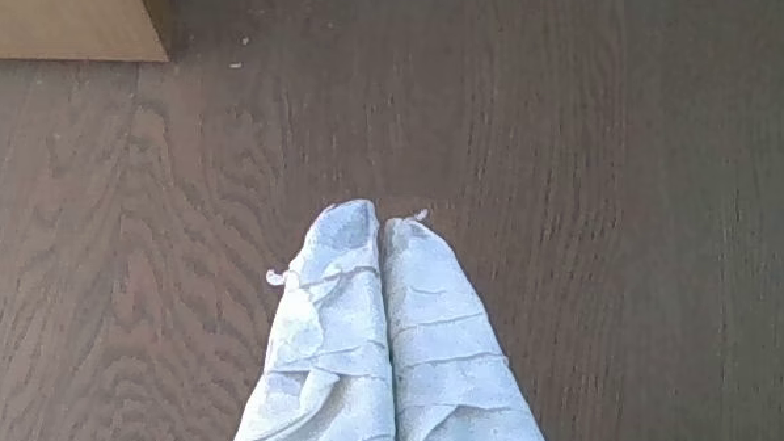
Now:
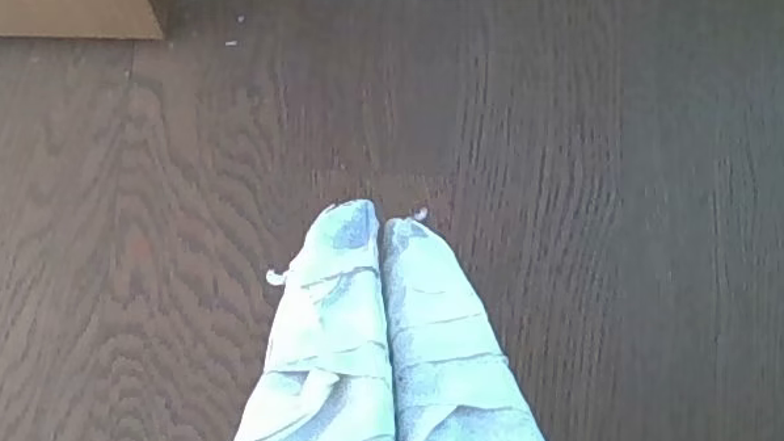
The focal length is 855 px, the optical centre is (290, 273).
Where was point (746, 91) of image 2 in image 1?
[752, 115]
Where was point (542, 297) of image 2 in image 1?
[547, 322]
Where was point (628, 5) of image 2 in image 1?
[634, 29]
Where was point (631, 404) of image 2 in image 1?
[636, 431]
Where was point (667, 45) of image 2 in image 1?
[673, 68]
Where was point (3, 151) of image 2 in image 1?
[7, 173]
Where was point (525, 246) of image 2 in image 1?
[530, 270]
